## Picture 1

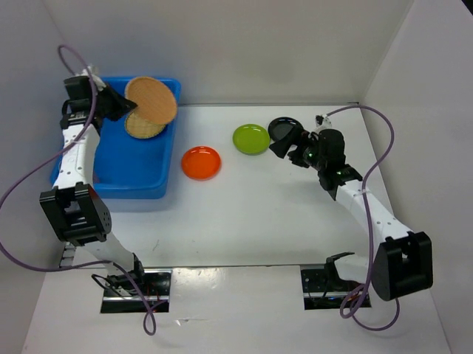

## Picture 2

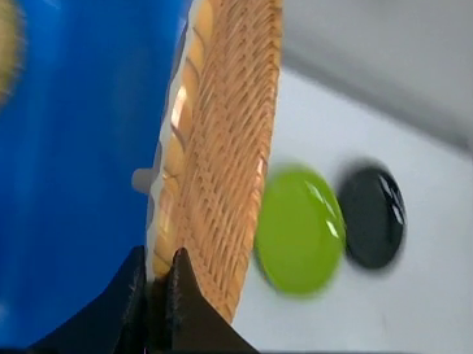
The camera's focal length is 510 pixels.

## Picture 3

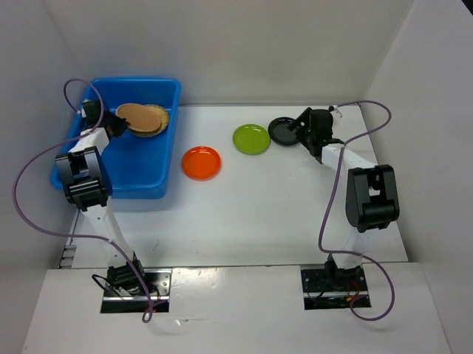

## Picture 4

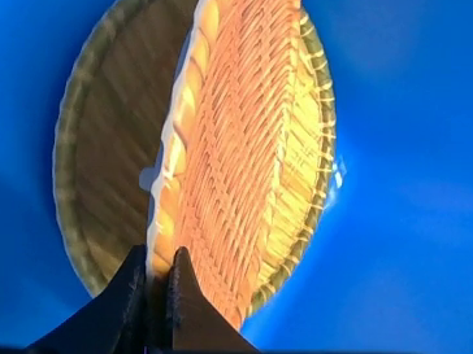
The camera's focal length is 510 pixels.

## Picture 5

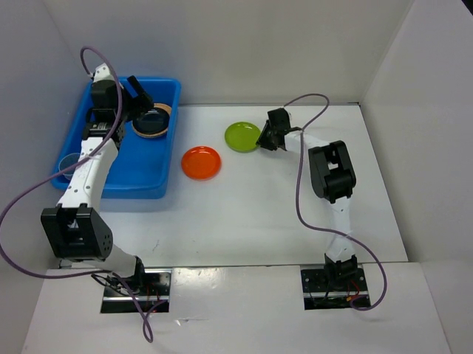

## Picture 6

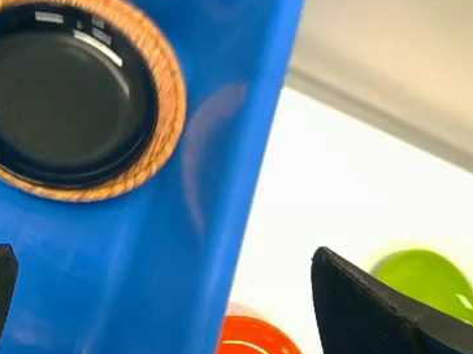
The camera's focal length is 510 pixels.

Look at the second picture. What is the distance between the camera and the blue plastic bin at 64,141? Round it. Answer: 0.37 metres.
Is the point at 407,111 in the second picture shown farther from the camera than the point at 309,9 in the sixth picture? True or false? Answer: True.
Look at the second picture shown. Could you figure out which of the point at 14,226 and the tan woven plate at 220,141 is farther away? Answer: The point at 14,226.
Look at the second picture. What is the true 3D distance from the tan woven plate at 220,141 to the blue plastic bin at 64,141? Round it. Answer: 0.23 metres.
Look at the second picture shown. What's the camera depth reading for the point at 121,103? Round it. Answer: 0.33 metres.
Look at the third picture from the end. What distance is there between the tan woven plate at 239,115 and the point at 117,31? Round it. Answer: 0.06 metres.
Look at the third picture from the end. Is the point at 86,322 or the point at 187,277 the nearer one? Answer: The point at 86,322.
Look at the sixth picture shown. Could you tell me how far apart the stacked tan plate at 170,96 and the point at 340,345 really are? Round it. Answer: 0.33 metres.
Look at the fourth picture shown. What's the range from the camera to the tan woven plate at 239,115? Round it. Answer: 0.19 metres.
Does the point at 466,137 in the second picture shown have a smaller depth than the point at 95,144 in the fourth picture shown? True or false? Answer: False.
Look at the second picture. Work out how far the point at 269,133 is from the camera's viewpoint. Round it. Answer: 0.24 metres.
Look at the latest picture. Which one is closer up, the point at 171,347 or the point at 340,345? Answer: The point at 340,345.
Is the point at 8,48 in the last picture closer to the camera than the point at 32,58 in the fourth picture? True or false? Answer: False.
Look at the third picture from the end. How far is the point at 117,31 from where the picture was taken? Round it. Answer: 0.19 metres.
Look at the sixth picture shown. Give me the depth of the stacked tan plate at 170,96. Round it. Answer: 0.42 metres.
